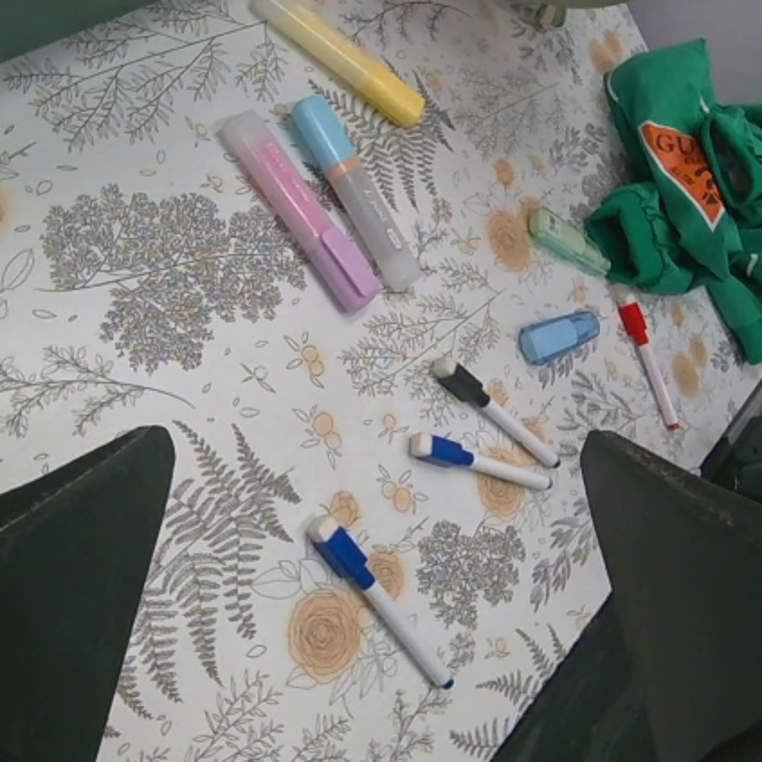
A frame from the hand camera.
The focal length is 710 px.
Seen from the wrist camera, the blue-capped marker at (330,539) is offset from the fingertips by 2 cm left.
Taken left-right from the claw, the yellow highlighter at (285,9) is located 6 cm left.
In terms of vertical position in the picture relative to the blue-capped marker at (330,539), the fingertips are further up.
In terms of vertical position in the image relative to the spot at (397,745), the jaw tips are further up.
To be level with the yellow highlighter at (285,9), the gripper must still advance 33 cm.
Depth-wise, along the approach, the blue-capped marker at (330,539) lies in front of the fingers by 6 cm.
